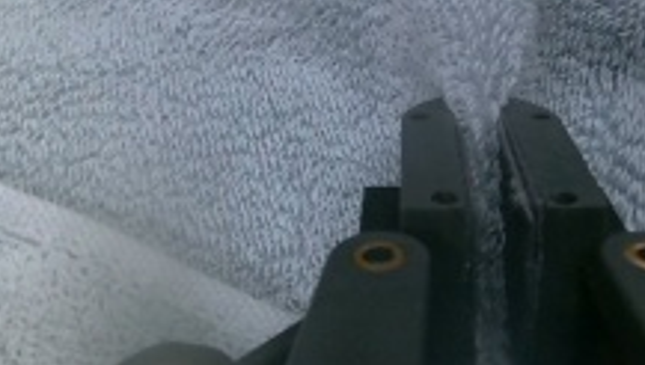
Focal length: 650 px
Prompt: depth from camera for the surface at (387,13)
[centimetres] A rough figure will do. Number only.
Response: 13

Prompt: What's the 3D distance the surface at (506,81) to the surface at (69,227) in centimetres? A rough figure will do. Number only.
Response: 8

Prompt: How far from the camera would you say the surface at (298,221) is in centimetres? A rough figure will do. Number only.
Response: 11

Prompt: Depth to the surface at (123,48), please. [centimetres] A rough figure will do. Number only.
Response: 15

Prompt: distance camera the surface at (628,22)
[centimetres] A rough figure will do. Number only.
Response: 12

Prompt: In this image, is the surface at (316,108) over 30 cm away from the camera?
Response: No

